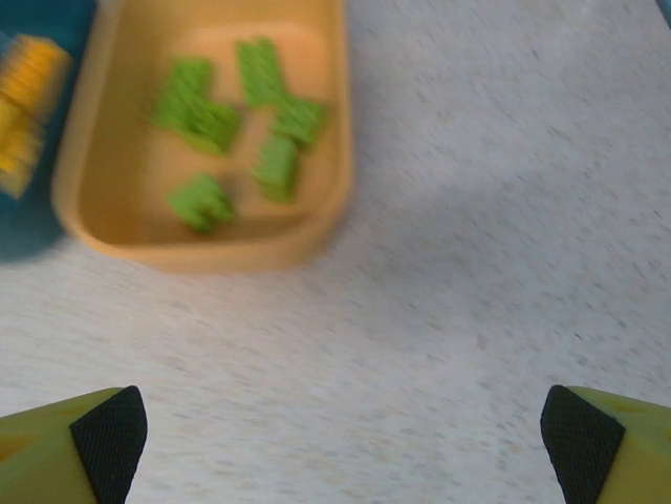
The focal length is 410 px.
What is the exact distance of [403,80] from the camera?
1.070 ft

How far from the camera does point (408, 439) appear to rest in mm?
230

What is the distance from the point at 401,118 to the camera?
312 mm

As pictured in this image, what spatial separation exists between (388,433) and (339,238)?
12.4 centimetres

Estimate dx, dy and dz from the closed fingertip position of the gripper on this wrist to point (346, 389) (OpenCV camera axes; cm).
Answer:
(0.4, 4.4, 14.9)

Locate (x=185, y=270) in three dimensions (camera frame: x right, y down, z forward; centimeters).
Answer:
(-9.6, 0.9, 25.9)

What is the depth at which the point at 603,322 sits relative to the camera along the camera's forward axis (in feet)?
0.814

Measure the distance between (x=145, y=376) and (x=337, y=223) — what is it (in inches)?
6.12

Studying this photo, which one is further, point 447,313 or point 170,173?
point 170,173

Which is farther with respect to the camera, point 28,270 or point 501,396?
point 28,270

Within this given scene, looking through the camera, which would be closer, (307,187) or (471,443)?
(471,443)

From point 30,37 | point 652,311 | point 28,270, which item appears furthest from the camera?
point 30,37

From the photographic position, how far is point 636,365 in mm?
238

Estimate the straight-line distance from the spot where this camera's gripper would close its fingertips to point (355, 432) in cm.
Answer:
15.5

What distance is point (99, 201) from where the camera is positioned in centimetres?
24.9

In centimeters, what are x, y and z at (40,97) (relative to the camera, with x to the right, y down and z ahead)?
(-22.6, -12.1, 30.9)

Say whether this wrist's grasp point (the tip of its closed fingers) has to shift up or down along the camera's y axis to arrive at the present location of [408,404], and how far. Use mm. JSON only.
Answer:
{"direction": "down", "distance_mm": 51}

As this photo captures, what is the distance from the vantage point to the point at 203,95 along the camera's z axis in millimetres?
325

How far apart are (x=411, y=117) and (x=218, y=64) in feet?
0.547

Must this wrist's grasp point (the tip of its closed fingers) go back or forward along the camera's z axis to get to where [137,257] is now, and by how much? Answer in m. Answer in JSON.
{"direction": "forward", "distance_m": 0.117}

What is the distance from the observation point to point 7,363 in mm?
257

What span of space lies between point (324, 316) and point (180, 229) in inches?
4.62

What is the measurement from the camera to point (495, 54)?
0.332 m

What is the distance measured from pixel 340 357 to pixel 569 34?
322mm

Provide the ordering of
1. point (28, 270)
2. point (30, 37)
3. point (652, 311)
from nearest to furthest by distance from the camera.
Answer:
point (652, 311) < point (28, 270) < point (30, 37)

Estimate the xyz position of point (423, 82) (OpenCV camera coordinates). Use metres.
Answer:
(0.068, -0.138, 0.324)

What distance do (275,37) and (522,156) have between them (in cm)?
22.5
